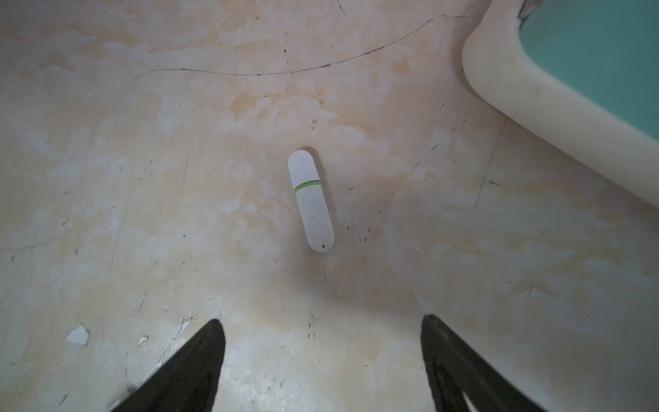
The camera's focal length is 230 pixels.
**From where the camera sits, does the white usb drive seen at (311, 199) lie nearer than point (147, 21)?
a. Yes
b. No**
a. Yes

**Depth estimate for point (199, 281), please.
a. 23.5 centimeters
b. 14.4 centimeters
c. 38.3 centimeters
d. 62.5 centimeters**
b. 14.4 centimeters

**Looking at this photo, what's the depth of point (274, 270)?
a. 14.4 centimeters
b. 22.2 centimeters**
a. 14.4 centimeters

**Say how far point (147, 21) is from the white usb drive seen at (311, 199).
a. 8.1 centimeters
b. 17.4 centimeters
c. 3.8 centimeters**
b. 17.4 centimeters

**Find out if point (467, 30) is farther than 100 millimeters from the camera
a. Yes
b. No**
a. Yes

